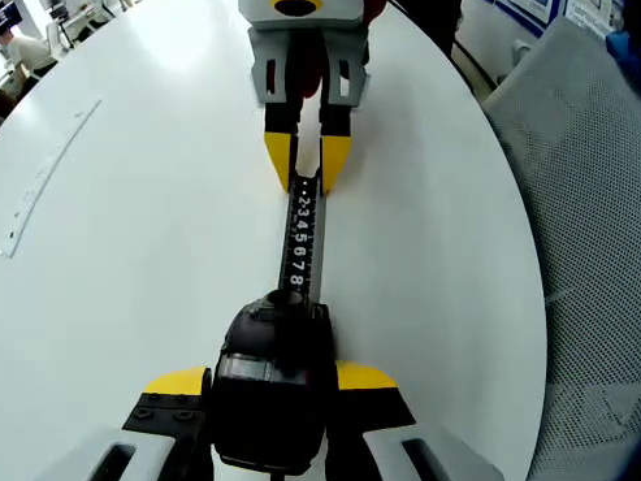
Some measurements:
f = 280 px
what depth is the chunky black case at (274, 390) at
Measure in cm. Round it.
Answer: 8 cm
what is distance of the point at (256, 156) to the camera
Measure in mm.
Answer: 229 mm
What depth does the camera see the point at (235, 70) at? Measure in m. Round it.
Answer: 0.30 m
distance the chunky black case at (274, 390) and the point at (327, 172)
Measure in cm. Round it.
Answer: 16 cm
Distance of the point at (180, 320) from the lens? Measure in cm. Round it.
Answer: 17 cm
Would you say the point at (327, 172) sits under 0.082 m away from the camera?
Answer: no
